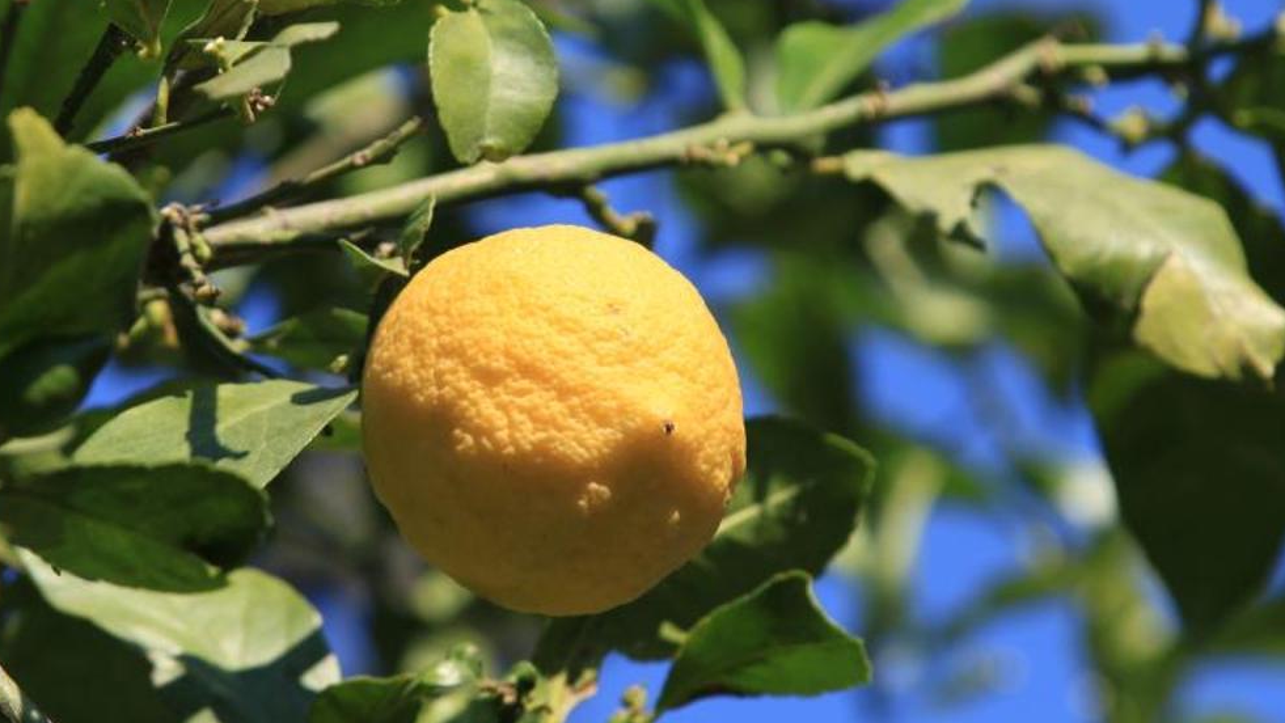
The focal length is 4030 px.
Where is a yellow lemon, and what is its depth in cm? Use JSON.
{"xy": [552, 418], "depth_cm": 65.7}
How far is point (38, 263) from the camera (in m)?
0.594
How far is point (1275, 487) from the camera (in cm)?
87.3
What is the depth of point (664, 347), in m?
0.672
